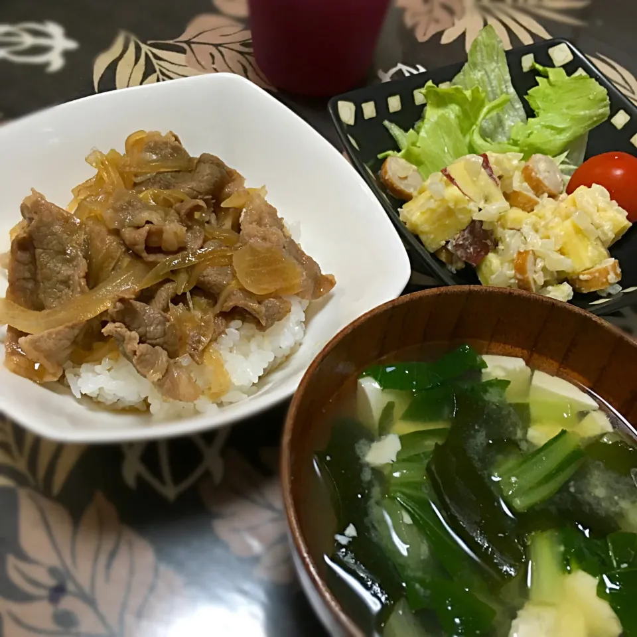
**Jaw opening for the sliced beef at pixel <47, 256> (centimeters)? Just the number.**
2.6

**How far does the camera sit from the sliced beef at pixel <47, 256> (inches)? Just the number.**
13.6

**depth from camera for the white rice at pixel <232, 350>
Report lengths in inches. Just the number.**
14.1

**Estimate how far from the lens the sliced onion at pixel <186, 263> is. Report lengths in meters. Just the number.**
0.353

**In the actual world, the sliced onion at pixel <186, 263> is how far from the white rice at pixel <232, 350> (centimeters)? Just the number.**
3.6

